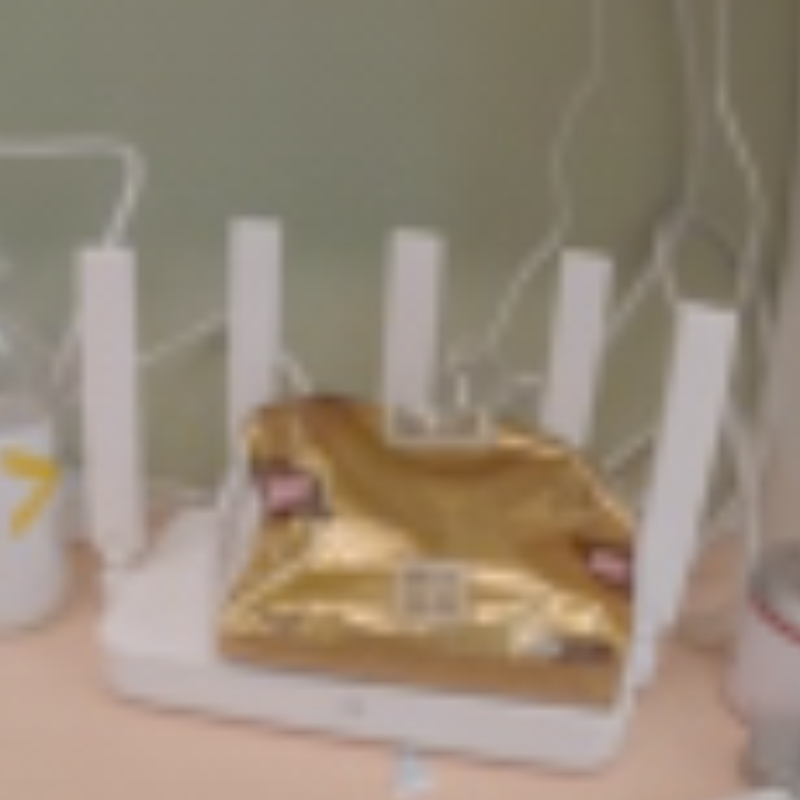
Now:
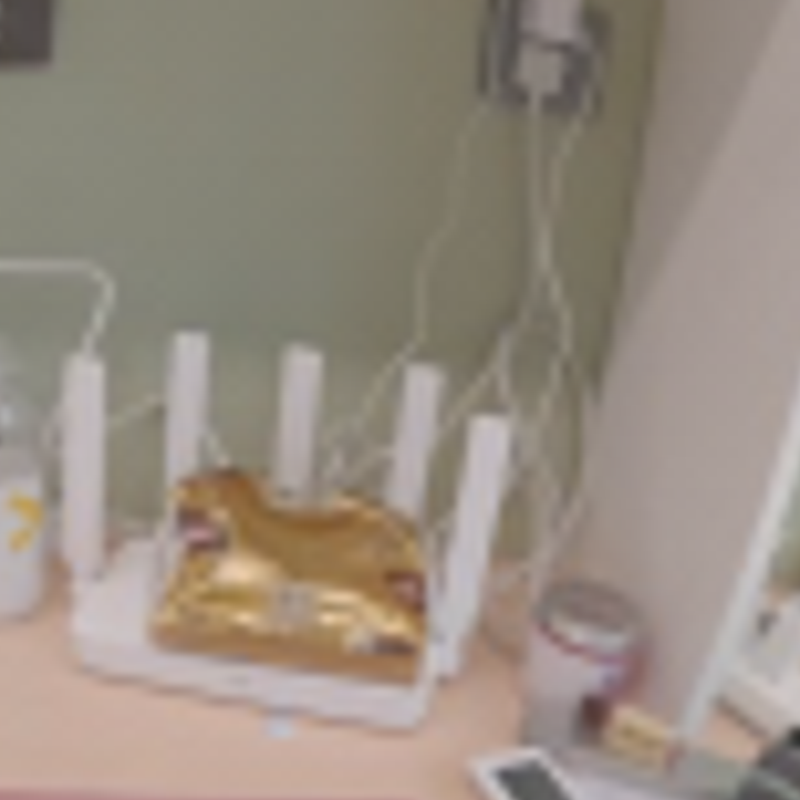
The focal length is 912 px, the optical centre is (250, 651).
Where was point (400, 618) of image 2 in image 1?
[594, 606]
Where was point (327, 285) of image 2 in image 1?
[432, 162]
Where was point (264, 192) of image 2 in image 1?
[341, 42]
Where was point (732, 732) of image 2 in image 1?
out of view
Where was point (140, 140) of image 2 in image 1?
out of view
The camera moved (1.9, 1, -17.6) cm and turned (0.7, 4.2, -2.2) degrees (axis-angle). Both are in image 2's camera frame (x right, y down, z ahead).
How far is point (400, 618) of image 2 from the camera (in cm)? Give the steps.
Same point in image 1: (594, 606)
Lens distortion: too large to triangulate
Depth by eye ≈ 50.1 cm
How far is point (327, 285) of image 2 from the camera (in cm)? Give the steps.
Same point in image 1: (432, 162)
Lens distortion: too large to triangulate
Depth by eye ≈ 60.9 cm
